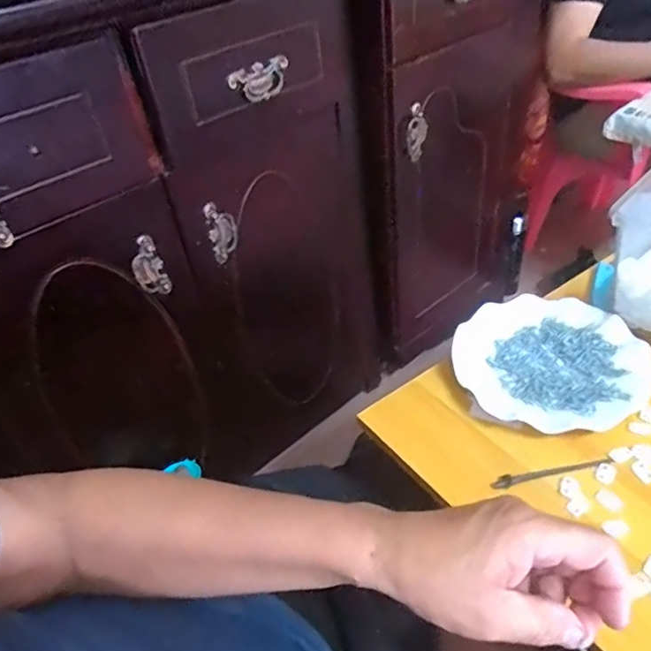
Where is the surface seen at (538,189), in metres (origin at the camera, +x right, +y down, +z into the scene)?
(0.558, -0.356, 1.458)

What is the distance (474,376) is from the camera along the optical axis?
54.9 centimetres

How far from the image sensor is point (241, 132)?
0.731 metres

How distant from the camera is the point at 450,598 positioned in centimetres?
28.9

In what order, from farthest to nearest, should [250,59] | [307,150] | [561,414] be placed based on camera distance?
[307,150]
[250,59]
[561,414]

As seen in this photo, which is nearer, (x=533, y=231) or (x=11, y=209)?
(x=11, y=209)

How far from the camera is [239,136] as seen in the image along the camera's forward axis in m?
0.732

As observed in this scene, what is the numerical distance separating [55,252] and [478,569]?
56.0 centimetres

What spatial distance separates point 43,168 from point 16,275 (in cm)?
12.0

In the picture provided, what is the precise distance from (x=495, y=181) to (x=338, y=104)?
0.449 m

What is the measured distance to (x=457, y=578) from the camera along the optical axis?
28.9cm

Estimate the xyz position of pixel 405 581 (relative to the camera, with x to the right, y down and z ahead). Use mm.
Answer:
(43, 138, 301)

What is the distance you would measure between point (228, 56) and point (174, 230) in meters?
0.223

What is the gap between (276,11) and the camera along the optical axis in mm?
686

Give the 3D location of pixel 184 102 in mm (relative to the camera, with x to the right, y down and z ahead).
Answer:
(-166, -262, 671)

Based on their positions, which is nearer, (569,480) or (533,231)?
(569,480)

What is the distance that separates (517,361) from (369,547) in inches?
12.57

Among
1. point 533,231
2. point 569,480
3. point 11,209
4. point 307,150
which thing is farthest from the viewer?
point 533,231

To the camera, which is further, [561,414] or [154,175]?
[154,175]

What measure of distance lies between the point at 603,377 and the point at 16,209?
24.07 inches

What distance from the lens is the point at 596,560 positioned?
29.2 centimetres

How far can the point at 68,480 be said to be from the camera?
0.374 metres

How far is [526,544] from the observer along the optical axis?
0.293 m
